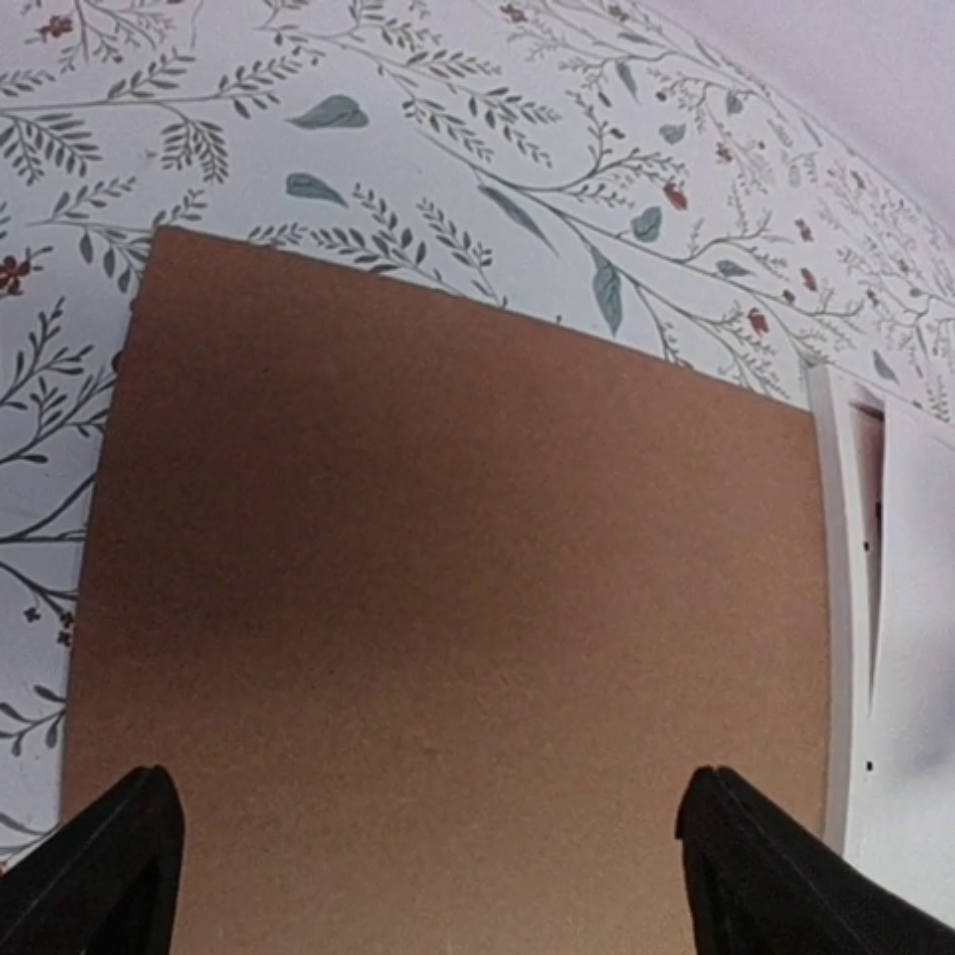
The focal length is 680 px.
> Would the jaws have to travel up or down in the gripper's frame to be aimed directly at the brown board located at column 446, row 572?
Down
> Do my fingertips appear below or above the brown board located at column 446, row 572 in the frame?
Below
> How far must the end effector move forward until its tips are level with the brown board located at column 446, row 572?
0.109 m
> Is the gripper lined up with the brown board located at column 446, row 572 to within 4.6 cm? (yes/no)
Yes
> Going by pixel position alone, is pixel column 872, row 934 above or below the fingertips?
Below
